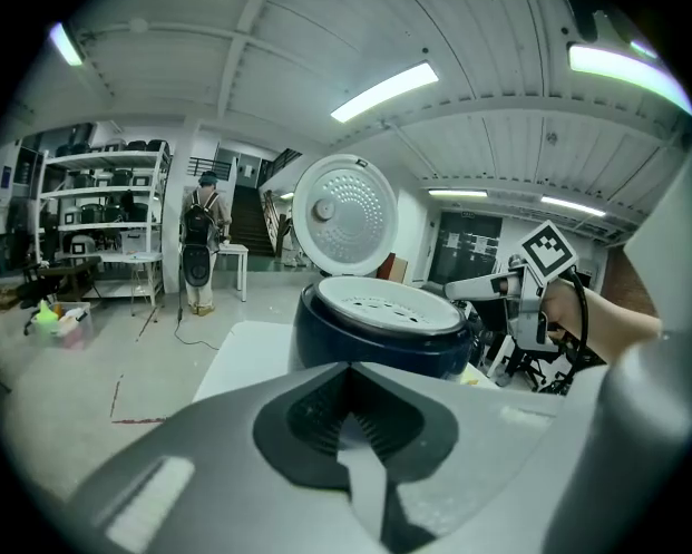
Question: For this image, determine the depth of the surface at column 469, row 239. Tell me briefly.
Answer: The camera sees the surface at column 469, row 239 at a depth of 4.20 m.

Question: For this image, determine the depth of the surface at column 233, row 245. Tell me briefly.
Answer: The camera sees the surface at column 233, row 245 at a depth of 2.23 m.

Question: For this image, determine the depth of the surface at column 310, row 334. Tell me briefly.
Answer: The camera sees the surface at column 310, row 334 at a depth of 0.18 m.

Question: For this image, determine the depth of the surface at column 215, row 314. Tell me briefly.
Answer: The camera sees the surface at column 215, row 314 at a depth of 1.70 m.

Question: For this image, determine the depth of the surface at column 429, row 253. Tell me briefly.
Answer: The camera sees the surface at column 429, row 253 at a depth of 4.75 m.

